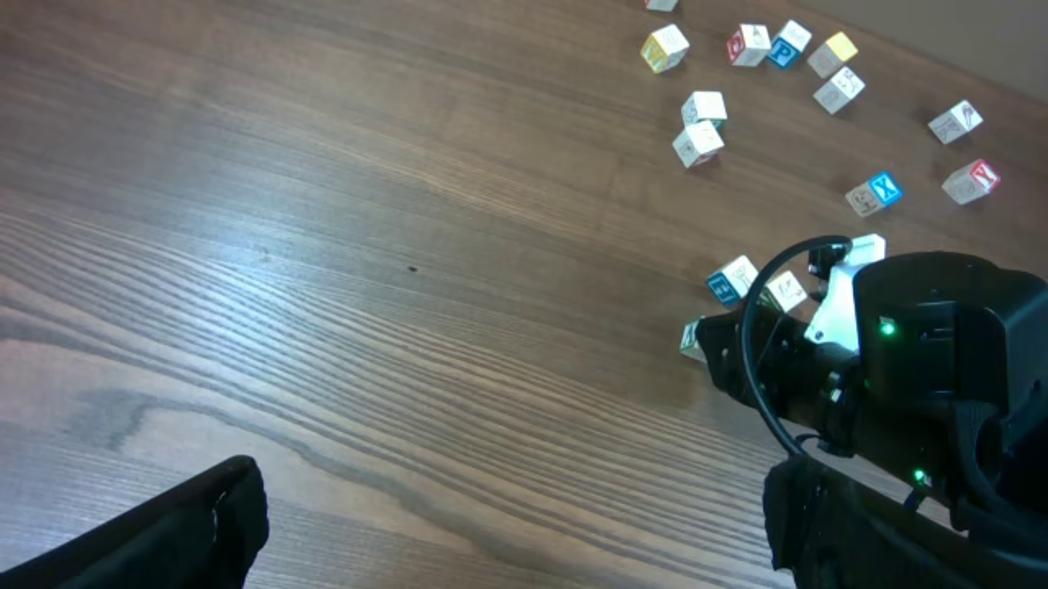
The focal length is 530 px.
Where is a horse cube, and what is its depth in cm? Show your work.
Location: (747, 43)
Edges: (727, 45), (770, 45)
Apparent size = 770 − 727 = 43 px
True size ≈ 4.2 cm
Depth = focal length × true size / apparent size = 530 × 4.2 / 43 = 51.8 cm
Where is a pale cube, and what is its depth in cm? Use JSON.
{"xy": [842, 89], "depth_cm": 55.4}
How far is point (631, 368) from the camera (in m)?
0.454
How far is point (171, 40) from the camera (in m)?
0.462
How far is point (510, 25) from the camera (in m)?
0.531
